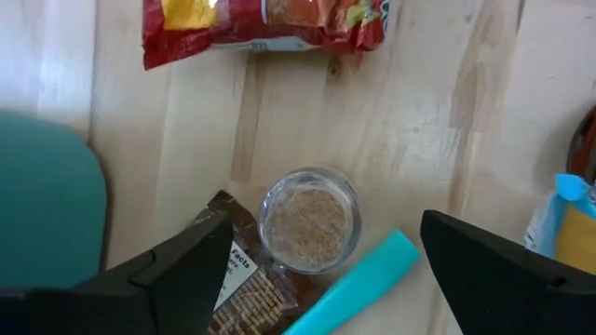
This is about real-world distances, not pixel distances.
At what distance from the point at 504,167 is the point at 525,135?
0.018 metres

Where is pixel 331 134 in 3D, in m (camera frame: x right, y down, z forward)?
(0.016, -0.019, 0.159)

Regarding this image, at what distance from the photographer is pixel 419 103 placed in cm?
15.1

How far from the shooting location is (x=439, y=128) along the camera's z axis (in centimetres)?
15.0

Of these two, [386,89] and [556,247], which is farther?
[386,89]

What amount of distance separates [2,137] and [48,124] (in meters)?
0.048

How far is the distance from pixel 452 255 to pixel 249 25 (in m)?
0.117

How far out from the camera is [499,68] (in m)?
0.144

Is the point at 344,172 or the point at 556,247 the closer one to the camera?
the point at 556,247

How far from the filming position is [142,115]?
17.5 cm

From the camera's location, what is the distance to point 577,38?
0.454 feet

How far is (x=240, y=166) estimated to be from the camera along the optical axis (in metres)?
0.167

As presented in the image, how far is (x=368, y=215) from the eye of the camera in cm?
15.8

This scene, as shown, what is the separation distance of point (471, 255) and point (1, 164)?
17.5 centimetres

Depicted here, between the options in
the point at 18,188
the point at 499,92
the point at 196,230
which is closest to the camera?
the point at 196,230

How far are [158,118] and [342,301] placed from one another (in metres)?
0.142

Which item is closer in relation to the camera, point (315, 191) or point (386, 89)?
point (315, 191)

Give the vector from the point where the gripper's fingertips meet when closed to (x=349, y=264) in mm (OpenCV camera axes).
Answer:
(16, 31, 50)

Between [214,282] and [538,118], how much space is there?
160 millimetres

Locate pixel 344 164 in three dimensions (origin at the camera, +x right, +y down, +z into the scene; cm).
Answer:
(2.3, -0.3, 15.8)

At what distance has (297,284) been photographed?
158mm

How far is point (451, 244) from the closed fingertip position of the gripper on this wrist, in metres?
0.040

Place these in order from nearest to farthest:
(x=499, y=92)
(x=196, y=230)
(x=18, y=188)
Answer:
(x=196, y=230) → (x=18, y=188) → (x=499, y=92)

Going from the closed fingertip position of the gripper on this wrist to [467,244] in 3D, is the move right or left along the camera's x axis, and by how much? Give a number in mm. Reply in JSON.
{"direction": "right", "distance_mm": 35}

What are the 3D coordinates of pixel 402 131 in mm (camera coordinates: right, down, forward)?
(52, -20, 153)

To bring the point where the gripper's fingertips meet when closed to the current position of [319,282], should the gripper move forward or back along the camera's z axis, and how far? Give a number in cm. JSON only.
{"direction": "forward", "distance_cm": 4.9}

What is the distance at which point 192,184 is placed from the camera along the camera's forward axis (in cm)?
17.2
